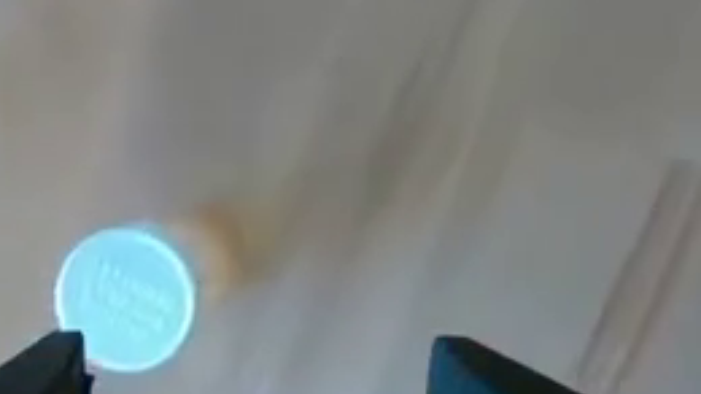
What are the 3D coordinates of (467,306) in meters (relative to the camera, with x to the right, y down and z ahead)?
(0.027, 0.026, 0.213)

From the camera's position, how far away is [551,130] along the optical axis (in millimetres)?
210

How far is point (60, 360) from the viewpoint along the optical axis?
3.54 inches

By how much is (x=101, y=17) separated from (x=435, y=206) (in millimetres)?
94

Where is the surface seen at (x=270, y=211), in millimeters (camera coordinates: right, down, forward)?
(-20, 4, 213)

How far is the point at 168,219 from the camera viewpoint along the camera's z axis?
0.214m

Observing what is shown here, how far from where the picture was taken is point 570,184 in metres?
0.211

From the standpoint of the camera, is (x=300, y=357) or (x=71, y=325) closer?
(x=71, y=325)

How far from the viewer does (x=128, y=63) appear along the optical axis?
21.3 cm

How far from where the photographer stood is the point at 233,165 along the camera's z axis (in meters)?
0.213

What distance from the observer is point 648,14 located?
20.8 centimetres

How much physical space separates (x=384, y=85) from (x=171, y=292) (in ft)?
0.252

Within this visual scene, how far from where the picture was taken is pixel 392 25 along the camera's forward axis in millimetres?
210

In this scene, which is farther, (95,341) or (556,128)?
(556,128)

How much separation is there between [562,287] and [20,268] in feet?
0.438

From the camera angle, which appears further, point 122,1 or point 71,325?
point 122,1

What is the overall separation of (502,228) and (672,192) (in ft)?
0.122

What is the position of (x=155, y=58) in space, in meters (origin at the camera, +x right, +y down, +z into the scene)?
(-0.049, -0.034, 0.213)

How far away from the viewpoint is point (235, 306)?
0.706ft

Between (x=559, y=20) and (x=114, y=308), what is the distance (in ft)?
0.390

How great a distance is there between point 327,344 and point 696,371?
83mm
